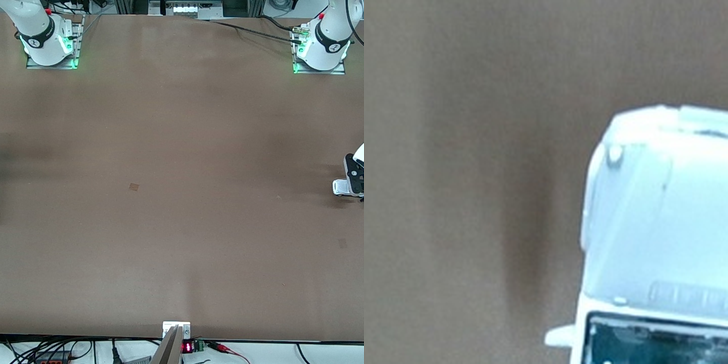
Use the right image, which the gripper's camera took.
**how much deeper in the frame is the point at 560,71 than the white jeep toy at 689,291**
I'd say 0.036 m.

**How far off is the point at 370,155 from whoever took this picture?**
It's about 0.184 m away.

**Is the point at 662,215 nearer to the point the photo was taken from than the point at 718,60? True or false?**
true

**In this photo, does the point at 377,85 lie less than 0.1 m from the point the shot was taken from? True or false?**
false

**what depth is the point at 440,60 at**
Around 0.175 m.

